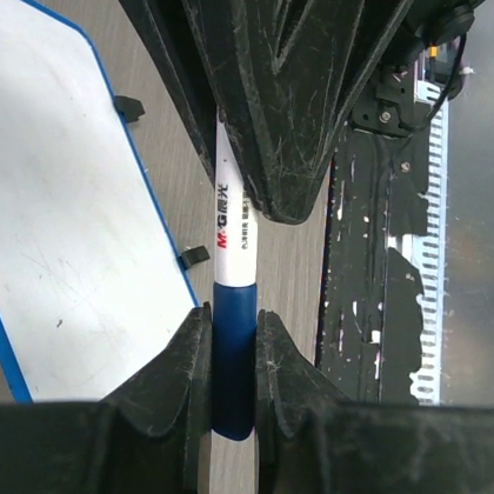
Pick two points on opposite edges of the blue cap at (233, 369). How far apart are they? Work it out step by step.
True size ~ 3.9 cm
Opposite edges: (232, 439), (235, 287)
Size in pixels = sqrt((235 - 232)**2 + (439 - 287)**2) = 152 px
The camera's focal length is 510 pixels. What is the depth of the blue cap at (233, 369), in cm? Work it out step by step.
Distance = focal length * true size / size in pixels = 510 * 3.9 / 152 = 13.1 cm
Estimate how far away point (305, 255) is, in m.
0.478
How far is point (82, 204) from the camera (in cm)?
32.4
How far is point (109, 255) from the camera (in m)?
0.331
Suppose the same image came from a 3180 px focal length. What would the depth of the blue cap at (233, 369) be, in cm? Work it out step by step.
Distance = focal length * true size / size in pixels = 3180 * 3.9 / 152 = 81.6 cm
